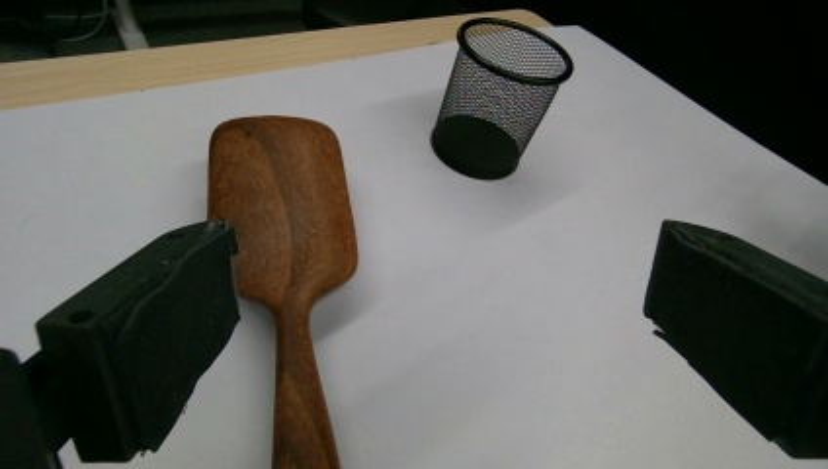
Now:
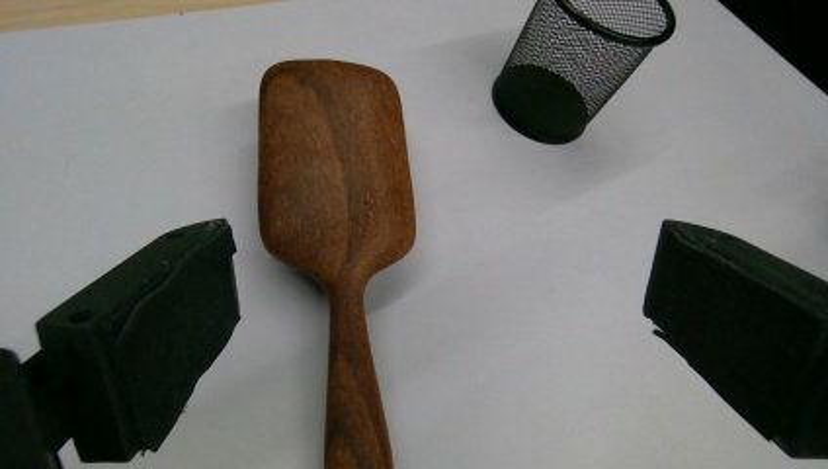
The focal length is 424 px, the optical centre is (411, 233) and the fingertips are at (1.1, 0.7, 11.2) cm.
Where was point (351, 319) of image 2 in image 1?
[296, 339]
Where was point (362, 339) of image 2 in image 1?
[307, 357]
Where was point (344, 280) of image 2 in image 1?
[289, 303]
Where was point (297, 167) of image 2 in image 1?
[243, 205]
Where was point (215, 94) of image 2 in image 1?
[170, 155]
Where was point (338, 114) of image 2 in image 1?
[281, 158]
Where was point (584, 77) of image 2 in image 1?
[508, 120]
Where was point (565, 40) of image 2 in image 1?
[483, 89]
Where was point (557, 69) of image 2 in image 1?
[482, 115]
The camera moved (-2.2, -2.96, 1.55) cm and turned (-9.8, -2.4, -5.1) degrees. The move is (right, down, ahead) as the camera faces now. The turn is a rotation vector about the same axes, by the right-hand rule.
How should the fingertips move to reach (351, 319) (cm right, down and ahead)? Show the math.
In image 1: (296, 339)
Lens distortion: small
Corrected for the turn = (296, 339) rotated by (9.8, 2.4, 5.1) degrees = (312, 254)
Disparity in y = 254 - 319 = -65 px
Pixels from centre = 254 - 233 = 21 px
Depth = (focal length * move down - pixels from centre * move ahead) / disparity = (424 * (-2.96) - 21 * 1.55) / (-65) = (-1255.04 - 32.55) / (-65) = -1287.59 / (-65) = 19.8 cm
Right of the camera = (x - centre x) * depth / focal length = (351 - 411) * 19.8 / 424 = -2.8 cm
Down from the camera = (y - centre y) * depth / focal length = (319 - 233) * 19.8 / 424 = 4.0 cm
Offset = (right, down, depth) - fingertips = (-2.8, 4.0, 19.8) - (1.1, 0.7, 11.2) = (-3.9, 3.3, 8.6) cm
Between the fingers? no
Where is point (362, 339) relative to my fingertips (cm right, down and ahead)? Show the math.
In image 1: (307, 357)
Lens distortion: small
Corrected for the turn = (307, 357) rotated by (9.8, 2.4, 5.1) degrees = (322, 272)
Disparity in y = 272 - 339 = -67 px
Pixels from centre = 272 - 233 = 39 px
Depth = (focal length * move down - pixels from centre * move ahead) / disparity = (424 * (-2.96) - 39 * 1.55) / (-67) = (-1255.04 - 60.45) / (-67) = -1315.49 / (-67) = 19.6 cm
Right of the camera = (x - centre x) * depth / focal length = (362 - 411) * 19.6 / 424 = -2.3 cm
Down from the camera = (y - centre y) * depth / focal length = (339 - 233) * 19.6 / 424 = 4.9 cm
Offset = (right, down, depth) - fingertips = (-2.3, 4.9, 19.6) - (1.1, 0.7, 11.2) = (-3.4, 4.2, 8.4) cm
Between the fingers? no
